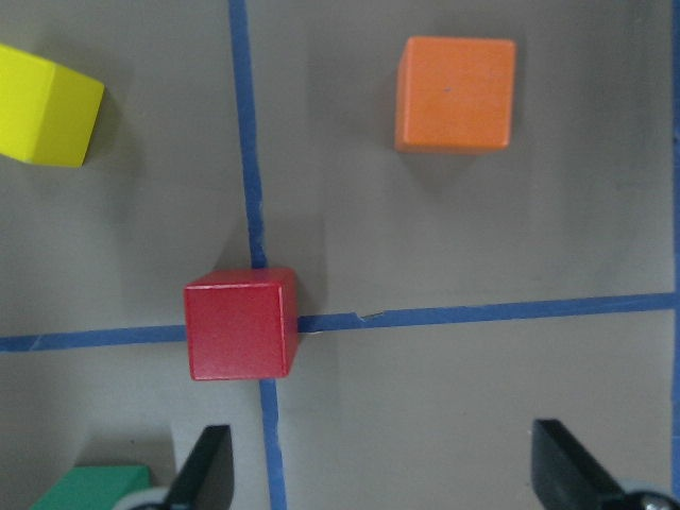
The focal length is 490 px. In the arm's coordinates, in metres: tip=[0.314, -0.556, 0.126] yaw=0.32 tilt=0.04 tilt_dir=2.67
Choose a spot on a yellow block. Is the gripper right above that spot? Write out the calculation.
Yellow block: pixel (50, 101)
Spot straight below the gripper: (369, 340)
Offset right in the image ≈ -0.151 m
Offset up in the image ≈ 0.129 m
Image right, in the arm's axes = (cos(yaw), sin(yaw)) = (cos(0.32), sin(0.32)) = (0.949, 0.315)
Image up, in the arm's axes = (-sin(yaw), cos(yaw)) = (-0.315, 0.949)
Move = offset right · image right + offset up · image up = -0.151 · (0.949, 0.315) + 0.129 · (-0.315, 0.949) = (-0.184, 0.075) m
Goal = tip + move = (0.314, -0.556) + (-0.184, 0.075) = (0.130, -0.481) m
Distance to move = √((-0.184)² + 0.075²) = 0.199 m
Lined up (within 0.02 m)? 0.199 ≥ 0.02, so no
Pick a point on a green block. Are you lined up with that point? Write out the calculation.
Green block: pixel (92, 488)
Spot straight below the gripper: (369, 340)
Offset right in the image ≈ -0.158 m
Offset up in the image ≈ -0.079 m
Image right, in the arm's axes = (cos(yaw), sin(yaw)) = (cos(0.32), sin(0.32)) = (0.949, 0.315)
Image up, in the arm's axes = (-sin(yaw), cos(yaw)) = (-0.315, 0.949)
Move = offset right · image right + offset up · image up = -0.158 · (0.949, 0.315) + (-0.079) · (-0.315, 0.949) = (-0.125, -0.125) m
Goal = tip + move = (0.314, -0.556) + (-0.125, -0.125) = (0.189, -0.681) m
Distance to move = √((-0.125)² + (-0.125)²) = 0.177 m
Lined up (within 0.02 m)? 0.177 ≥ 0.02, so no
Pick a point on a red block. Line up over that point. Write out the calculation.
Red block: pixel (241, 310)
Spot straight below the gripper: (369, 340)
Offset right in the image ≈ -0.062 m
Offset up in the image ≈ 0.028 m
Image right, in the arm's axes = (cos(yaw), sin(yaw)) = (cos(0.32), sin(0.32)) = (0.949, 0.315)
Image up, in the arm's axes = (-sin(yaw), cos(yaw)) = (-0.315, 0.949)
Move = offset right · image right + offset up · image up = -0.062 · (0.949, 0.315) + 0.028 · (-0.315, 0.949) = (-0.068, 0.007) m
Goal = tip + move = (0.314, -0.556) + (-0.068, 0.007) = (0.246, -0.549) m
Distance to move = √((-0.068)² + 0.007²) = 0.068 m
Lined up before the move (within 0.02 m)? 0.068 ≥ 0.02, so no
